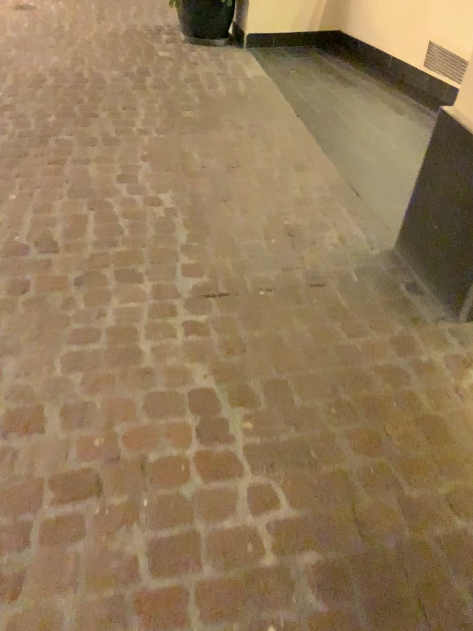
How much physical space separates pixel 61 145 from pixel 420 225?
5.51 feet

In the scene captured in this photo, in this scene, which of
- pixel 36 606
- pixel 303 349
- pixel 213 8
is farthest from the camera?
pixel 213 8

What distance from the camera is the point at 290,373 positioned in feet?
5.92

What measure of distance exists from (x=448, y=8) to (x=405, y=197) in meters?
1.52

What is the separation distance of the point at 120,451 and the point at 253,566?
16.4 inches

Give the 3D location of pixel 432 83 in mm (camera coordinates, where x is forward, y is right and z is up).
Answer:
(3906, 1168, 1381)

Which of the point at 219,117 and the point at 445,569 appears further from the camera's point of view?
the point at 219,117

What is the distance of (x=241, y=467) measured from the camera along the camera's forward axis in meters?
1.53

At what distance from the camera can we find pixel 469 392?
1797 mm

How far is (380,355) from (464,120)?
0.76m

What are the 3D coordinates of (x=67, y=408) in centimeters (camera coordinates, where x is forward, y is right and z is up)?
(164, -42, -23)

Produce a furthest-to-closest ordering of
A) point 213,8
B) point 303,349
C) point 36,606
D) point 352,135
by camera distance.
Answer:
point 213,8, point 352,135, point 303,349, point 36,606

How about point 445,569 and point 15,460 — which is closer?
point 445,569

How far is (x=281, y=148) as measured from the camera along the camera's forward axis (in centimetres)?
316

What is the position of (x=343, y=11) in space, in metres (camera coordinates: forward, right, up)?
(4.58, 0.74, 2.12)

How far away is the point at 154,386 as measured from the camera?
173cm

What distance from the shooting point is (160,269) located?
220cm

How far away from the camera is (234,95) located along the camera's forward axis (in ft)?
12.3

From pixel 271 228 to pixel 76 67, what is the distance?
218 cm

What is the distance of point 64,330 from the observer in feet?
6.17

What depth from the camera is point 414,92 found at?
12.9ft

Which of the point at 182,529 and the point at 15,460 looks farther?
the point at 15,460

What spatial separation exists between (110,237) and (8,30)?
303 cm
